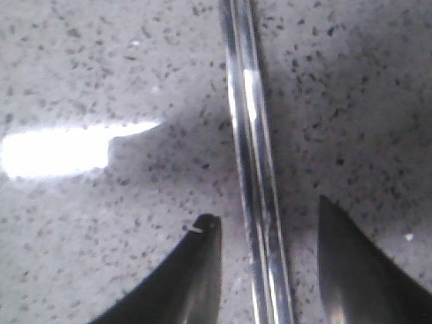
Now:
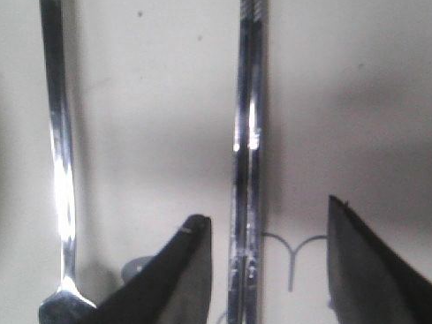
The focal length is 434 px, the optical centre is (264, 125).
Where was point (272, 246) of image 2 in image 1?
out of view
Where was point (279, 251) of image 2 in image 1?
out of view
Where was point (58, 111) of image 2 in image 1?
out of view
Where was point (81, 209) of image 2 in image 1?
out of view
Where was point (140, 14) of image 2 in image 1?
out of view
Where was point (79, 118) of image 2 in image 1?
out of view
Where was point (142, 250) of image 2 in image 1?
out of view
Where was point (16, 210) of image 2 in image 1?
out of view
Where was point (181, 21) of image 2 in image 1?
out of view
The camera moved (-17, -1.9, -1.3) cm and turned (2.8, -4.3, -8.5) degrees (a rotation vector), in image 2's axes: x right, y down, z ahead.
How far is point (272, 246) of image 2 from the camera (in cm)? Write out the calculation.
In image 1: out of view, so can't triangulate
Estimated depth ≈ 16.5 cm
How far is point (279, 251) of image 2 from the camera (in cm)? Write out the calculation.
In image 1: out of view, so can't triangulate
Estimated depth ≈ 16.5 cm
